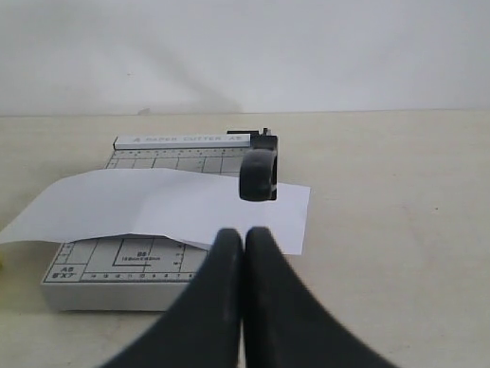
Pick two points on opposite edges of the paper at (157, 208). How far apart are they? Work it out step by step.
True span ≈ 27.9 cm
Endpoints: (31, 204), (306, 214)
Apparent span = sqrt((306 - 31)^2 + (214 - 204)^2) = 275 px
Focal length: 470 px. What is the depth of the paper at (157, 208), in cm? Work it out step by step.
Depth = focal length * true span / apparent span = 470 * 27.9 / 275 = 47.7 cm
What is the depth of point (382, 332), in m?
0.378
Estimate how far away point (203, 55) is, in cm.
67.0
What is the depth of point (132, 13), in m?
0.646
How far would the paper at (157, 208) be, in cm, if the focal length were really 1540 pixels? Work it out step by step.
Depth = focal length * true span / apparent span = 1540 * 27.9 / 275 = 156.2 cm
